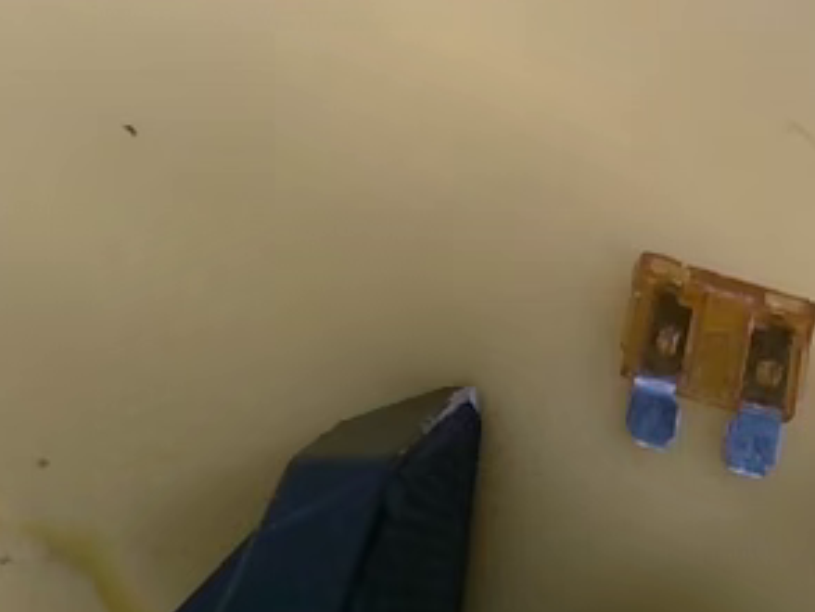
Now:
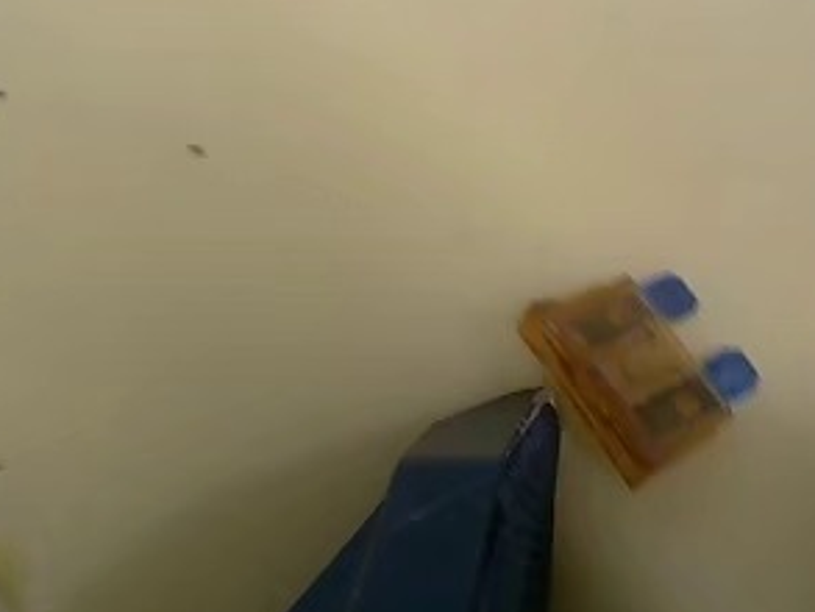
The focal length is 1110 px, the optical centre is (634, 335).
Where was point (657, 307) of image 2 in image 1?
moved
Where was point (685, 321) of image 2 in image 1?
moved
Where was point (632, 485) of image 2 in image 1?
moved
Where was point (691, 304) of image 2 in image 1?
moved
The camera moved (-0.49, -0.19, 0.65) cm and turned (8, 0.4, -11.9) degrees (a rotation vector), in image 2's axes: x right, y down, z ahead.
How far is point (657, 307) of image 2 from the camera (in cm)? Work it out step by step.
Same point in image 1: it moved, so can't triangulate
Depth: about 11.3 cm
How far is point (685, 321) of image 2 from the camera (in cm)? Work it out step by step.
Same point in image 1: it moved, so can't triangulate
Depth: about 11.4 cm
